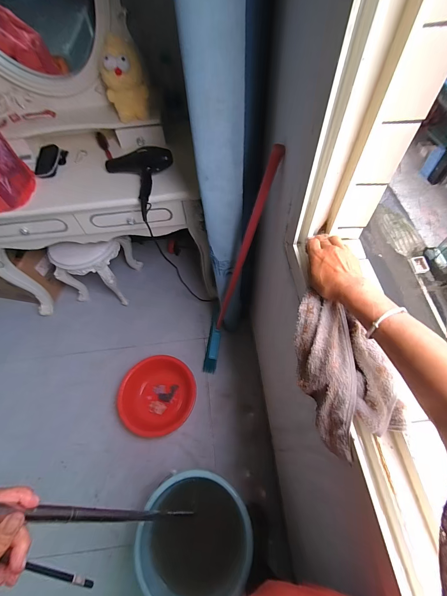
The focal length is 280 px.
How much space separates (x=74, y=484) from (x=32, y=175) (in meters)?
1.229

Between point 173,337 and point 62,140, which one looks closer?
point 62,140

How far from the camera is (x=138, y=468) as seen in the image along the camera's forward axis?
118.9 centimetres

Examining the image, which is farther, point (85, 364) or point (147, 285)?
point (147, 285)

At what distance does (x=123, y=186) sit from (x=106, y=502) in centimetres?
125.3

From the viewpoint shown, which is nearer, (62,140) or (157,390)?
(62,140)

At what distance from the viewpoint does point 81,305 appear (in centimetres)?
154.4

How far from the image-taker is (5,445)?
4.220 feet

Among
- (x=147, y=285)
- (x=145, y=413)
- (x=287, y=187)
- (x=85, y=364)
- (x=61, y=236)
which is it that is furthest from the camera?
(x=147, y=285)

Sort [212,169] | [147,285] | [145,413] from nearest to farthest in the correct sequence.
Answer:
[212,169] → [145,413] → [147,285]

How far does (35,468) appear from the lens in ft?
3.930

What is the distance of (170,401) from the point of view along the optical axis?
4.219 ft

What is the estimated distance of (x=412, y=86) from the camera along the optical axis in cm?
34.7

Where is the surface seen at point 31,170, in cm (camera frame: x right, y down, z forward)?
(-70.6, -46.8, 101.2)

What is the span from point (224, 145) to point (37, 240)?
91.3 cm

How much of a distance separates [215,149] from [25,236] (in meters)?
0.897

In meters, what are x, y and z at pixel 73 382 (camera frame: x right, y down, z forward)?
(-0.786, 0.441, 1.442)

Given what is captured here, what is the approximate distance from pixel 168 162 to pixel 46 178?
18.00 inches

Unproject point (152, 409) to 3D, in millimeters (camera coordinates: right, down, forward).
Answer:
(-328, 514, 1270)

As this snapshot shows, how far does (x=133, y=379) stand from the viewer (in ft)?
4.163

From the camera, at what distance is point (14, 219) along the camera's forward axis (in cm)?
99.6

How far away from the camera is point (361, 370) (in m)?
0.395

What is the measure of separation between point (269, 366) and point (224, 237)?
58.0 cm
